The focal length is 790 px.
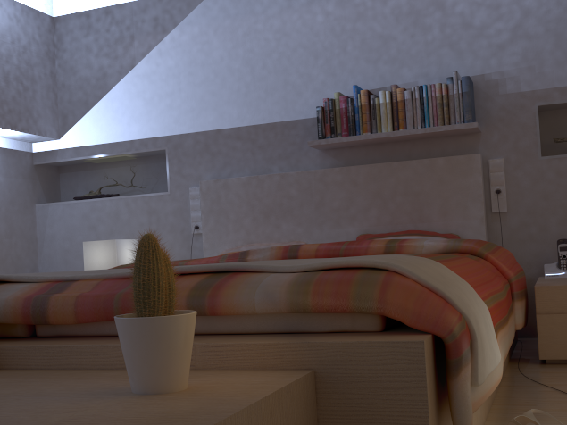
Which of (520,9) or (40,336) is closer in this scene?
(40,336)

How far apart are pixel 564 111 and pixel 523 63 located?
0.43 m

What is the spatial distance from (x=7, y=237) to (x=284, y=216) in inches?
71.8

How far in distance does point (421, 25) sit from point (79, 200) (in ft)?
7.99

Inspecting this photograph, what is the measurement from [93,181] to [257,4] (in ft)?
5.63

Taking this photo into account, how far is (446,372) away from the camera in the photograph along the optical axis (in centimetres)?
153

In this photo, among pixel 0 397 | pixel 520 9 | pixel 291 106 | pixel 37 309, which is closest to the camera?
pixel 0 397

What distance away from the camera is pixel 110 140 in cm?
513

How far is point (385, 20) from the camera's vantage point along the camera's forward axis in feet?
15.0

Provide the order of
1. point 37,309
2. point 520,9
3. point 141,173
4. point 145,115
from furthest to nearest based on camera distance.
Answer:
point 141,173 > point 145,115 > point 520,9 > point 37,309

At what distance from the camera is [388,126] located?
434 cm

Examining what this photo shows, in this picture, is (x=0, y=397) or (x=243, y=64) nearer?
(x=0, y=397)

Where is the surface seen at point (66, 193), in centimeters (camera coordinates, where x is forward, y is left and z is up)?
(558, 155, 14)

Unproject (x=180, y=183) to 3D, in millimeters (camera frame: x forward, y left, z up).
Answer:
(4955, 646, 182)

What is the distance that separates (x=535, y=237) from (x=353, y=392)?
305 cm

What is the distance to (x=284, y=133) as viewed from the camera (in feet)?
15.6

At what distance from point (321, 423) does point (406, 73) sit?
3306 mm

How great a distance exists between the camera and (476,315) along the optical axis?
176 centimetres

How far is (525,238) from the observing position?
4.29 meters

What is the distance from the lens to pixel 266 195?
466 cm

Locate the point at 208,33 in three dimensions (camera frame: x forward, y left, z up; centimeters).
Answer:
(492, 47, 111)

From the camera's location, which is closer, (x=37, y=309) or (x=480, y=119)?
(x=37, y=309)

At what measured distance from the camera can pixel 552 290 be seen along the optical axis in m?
3.35
